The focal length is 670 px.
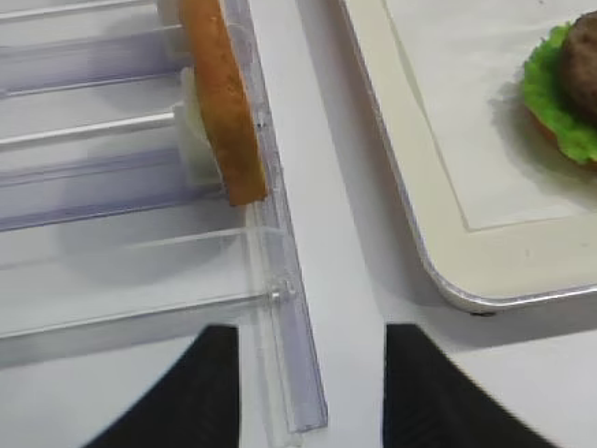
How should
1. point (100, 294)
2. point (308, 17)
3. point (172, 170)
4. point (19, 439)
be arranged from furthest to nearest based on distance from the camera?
point (308, 17), point (172, 170), point (100, 294), point (19, 439)

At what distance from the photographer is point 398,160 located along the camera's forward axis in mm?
343

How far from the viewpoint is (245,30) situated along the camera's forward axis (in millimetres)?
413

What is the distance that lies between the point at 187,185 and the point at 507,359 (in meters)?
0.18

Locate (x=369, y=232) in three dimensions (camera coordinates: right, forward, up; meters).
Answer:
(0.035, 0.331, -0.004)

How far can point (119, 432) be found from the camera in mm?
82

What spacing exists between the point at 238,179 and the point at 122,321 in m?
0.09

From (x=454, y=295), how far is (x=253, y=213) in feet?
0.35

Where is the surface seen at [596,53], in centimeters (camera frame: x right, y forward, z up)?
(14.9, 33.5, 8.5)

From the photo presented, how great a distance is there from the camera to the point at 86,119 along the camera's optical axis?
1.240 feet

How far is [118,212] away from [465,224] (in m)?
0.17

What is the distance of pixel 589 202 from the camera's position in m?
0.33

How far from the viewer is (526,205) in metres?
0.33

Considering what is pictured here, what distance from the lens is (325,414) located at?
0.28 meters

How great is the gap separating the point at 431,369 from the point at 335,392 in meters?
0.20

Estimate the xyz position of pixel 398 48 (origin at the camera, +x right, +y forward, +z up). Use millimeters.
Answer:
(60, 399, 105)

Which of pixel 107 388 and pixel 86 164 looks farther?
pixel 86 164

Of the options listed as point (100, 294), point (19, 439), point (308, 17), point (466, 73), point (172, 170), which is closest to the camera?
point (19, 439)

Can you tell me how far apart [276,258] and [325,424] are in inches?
3.27

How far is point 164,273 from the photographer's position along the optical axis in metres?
0.32

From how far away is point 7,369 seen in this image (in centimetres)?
29.7

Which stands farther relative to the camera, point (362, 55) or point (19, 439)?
point (362, 55)

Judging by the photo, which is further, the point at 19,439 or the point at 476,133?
the point at 476,133
